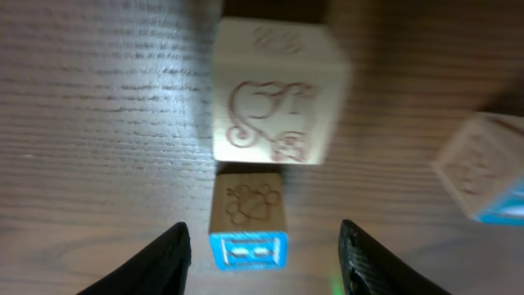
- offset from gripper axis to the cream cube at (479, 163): 8 cm right, 3 cm up
